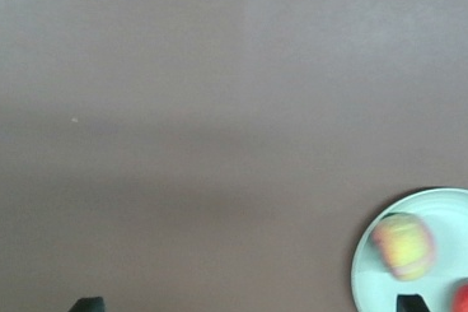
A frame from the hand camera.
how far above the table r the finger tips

~45.4 centimetres

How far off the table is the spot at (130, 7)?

~0.0 centimetres

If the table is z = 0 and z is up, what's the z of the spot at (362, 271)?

~1.5 centimetres

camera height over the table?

~60.8 centimetres

